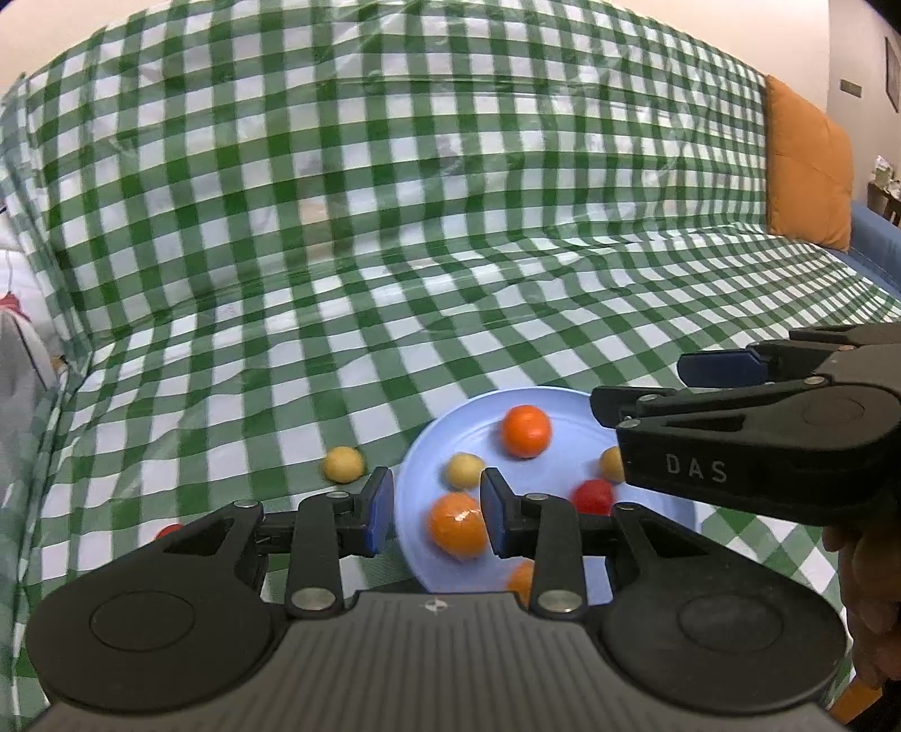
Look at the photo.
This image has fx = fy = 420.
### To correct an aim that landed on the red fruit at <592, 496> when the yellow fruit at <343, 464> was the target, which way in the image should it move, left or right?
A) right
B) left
B)

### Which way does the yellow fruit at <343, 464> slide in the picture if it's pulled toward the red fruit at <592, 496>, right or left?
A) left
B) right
B)

